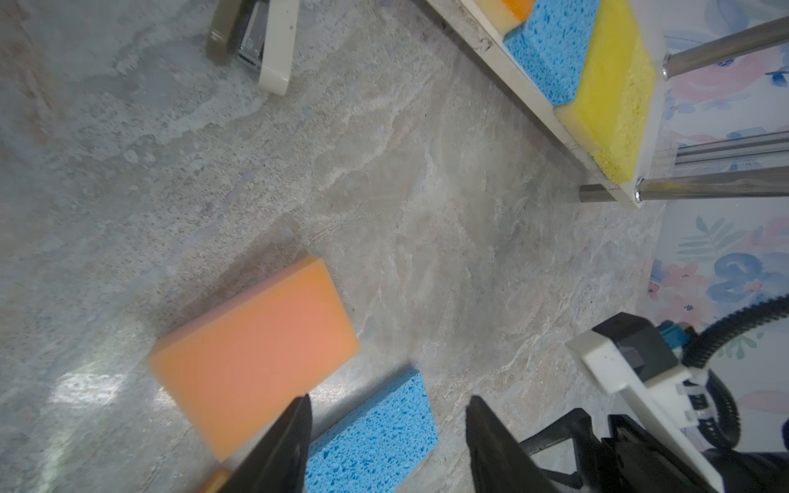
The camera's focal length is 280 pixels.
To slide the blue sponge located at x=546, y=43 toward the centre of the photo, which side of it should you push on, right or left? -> right
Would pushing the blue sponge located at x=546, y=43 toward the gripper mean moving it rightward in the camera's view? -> no
